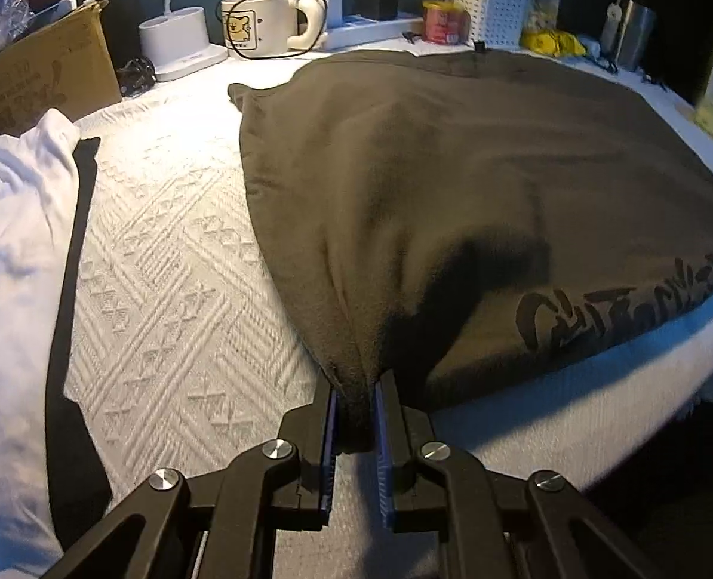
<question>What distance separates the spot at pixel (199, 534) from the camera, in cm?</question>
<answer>About 6.3 cm.</answer>
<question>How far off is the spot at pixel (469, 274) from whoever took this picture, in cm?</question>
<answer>About 15.2 cm.</answer>
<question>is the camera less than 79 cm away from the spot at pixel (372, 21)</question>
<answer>Yes.</answer>
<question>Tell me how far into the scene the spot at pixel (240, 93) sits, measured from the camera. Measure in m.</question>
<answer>About 0.284 m.</answer>
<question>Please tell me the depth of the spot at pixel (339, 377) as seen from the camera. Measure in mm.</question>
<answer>About 121 mm.</answer>
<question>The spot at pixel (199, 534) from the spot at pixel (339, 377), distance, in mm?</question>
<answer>About 70 mm.</answer>
